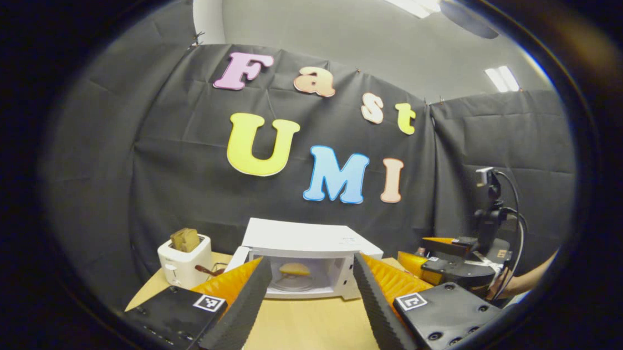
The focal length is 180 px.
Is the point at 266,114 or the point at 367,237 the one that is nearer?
the point at 266,114

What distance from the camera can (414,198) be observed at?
1.11m

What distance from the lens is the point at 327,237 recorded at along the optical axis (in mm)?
568

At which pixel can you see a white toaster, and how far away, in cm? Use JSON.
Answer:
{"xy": [183, 261], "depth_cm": 34.1}

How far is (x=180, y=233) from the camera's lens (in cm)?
42.0

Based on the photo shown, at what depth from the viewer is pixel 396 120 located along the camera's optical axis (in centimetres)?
113.9

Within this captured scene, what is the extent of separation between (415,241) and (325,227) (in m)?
0.92

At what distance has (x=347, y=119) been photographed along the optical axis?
1005 millimetres

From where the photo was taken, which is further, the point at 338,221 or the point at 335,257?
the point at 338,221

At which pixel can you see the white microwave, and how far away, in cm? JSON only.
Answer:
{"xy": [312, 237], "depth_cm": 55.0}

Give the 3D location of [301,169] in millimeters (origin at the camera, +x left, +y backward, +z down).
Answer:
(49, -890, -33)

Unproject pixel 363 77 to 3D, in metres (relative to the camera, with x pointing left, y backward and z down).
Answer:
(-0.374, -1.070, -0.811)

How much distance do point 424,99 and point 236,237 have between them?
6.440 feet

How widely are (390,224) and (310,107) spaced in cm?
96.8

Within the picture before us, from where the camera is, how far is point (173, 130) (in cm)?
64.5

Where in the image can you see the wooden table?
(312, 330)

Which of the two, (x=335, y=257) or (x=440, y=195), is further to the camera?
(x=440, y=195)

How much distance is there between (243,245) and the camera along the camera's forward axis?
41.4 centimetres

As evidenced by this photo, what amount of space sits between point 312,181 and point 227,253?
0.61 meters

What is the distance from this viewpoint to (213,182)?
2.378 ft
